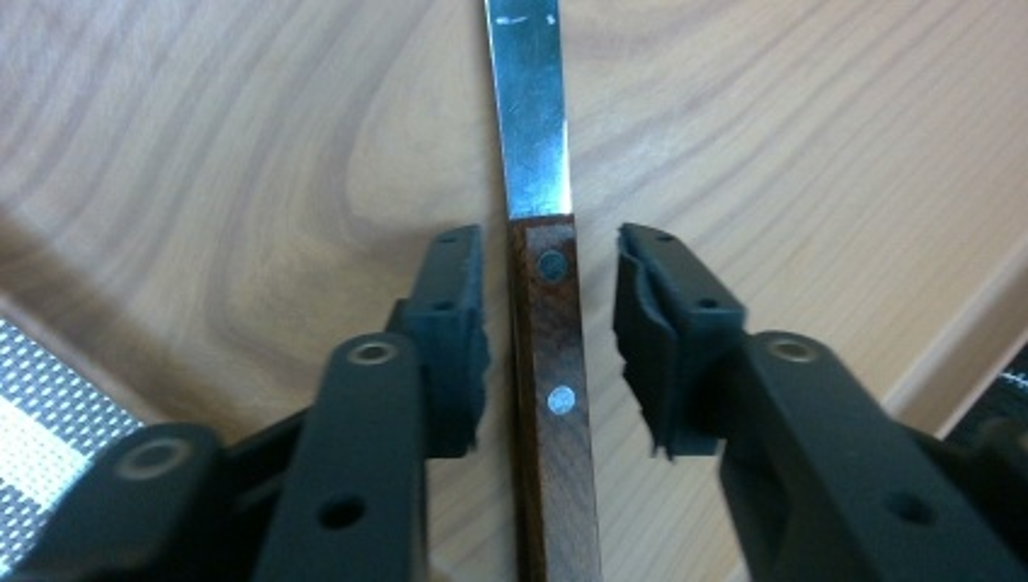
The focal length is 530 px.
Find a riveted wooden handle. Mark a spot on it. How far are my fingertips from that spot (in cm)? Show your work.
Where the fingertips would meet: pixel (561, 300), depth ≈ 11.2 cm
Riveted wooden handle: pixel (554, 447), depth ≈ 10.0 cm
Forward = object depth - fingertip depth = 10.0 - 11.2 = -1.2 cm
Right of the fingertips ≈ -0.2 cm
Down from the fingertips ≈ 2.8 cm
Straight-line distance = sqrt(forward^2 + right^2 + down^2) = sqrt((-1.2)^2 + (-0.2)^2 + 2.8^2) = 3.1 cm
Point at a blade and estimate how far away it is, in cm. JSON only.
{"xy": [522, 52], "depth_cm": 10.3}
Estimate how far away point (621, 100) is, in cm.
11.6
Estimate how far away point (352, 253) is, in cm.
10.4
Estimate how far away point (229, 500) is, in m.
0.061
